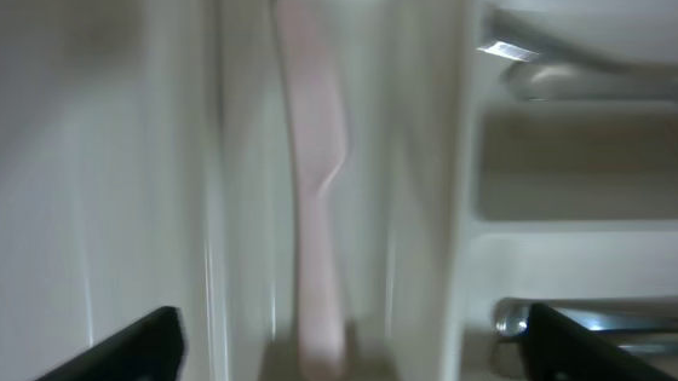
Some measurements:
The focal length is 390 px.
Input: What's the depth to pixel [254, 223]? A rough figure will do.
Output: About 18 centimeters.
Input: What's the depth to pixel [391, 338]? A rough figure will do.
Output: About 19 centimeters.
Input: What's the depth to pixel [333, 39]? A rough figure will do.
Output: About 17 centimeters.
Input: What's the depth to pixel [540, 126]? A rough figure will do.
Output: About 18 centimeters.
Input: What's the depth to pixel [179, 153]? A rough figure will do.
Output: About 18 centimeters.
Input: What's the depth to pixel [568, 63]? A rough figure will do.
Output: About 18 centimeters.
